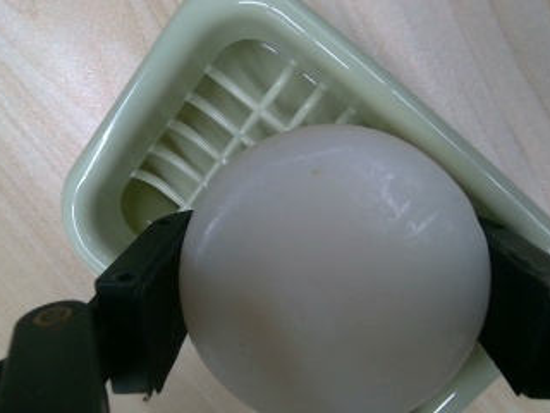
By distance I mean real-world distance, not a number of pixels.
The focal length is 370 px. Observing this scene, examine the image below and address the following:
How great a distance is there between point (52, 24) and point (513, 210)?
0.450ft

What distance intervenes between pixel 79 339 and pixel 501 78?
0.407 feet

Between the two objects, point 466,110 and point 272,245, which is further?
point 466,110

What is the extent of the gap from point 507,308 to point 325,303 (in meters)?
0.038

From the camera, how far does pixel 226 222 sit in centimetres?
7.3

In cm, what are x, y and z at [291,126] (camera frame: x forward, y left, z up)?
(11.4, -0.5, 2.4)

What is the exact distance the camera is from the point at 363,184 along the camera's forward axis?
70 mm

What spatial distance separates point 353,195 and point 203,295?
3.6cm

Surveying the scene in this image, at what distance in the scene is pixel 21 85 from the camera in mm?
118

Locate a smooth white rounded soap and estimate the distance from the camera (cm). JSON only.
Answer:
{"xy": [336, 276], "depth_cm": 7.1}

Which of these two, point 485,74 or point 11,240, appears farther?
point 11,240

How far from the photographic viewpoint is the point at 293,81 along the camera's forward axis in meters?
0.110

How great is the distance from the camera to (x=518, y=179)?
4.50 inches

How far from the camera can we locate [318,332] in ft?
0.240

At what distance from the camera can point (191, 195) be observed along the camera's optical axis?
119 millimetres

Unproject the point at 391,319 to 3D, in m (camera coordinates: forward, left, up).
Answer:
(0.072, -0.023, -0.022)

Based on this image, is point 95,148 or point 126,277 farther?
point 95,148

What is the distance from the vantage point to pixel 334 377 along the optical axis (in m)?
0.074

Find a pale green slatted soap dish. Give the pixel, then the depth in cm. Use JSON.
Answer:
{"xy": [121, 147], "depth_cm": 9.1}
